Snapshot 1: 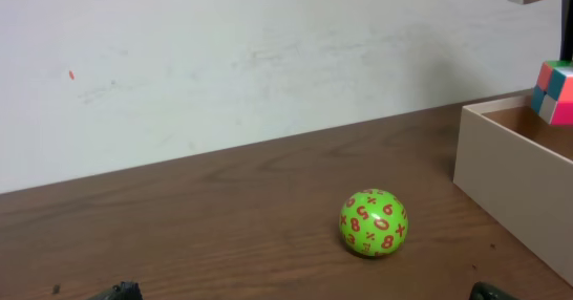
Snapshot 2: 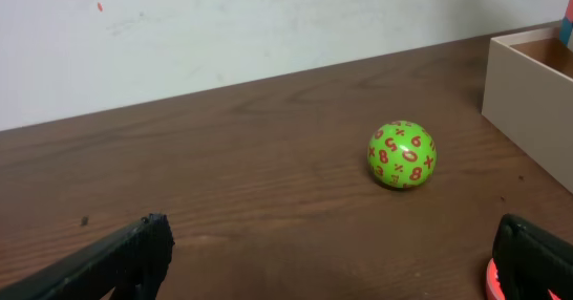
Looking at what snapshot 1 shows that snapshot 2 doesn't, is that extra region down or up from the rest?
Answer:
up
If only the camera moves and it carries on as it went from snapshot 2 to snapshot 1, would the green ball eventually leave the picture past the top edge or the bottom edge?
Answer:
the bottom edge
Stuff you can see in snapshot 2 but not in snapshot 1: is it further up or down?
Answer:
down
